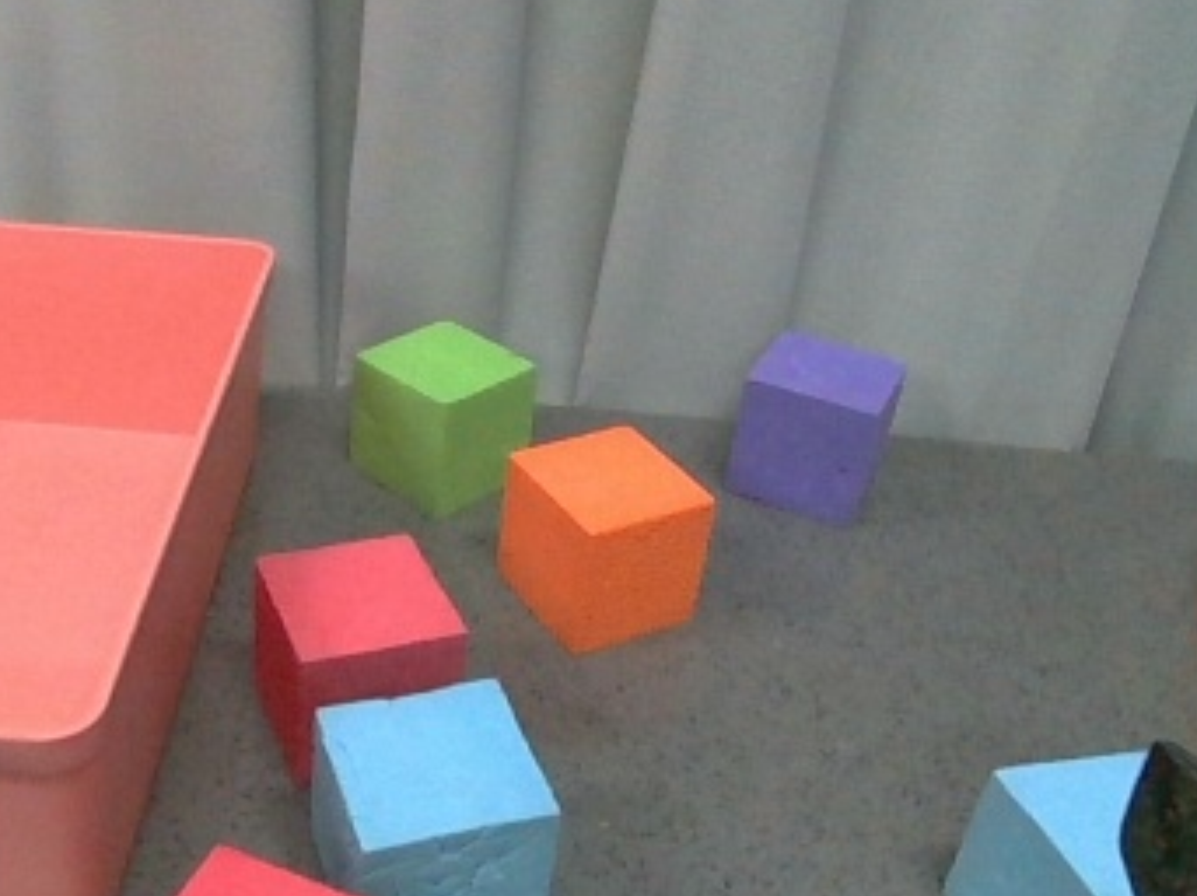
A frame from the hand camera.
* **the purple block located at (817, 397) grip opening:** 6.5 cm
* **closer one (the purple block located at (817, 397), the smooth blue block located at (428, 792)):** the smooth blue block
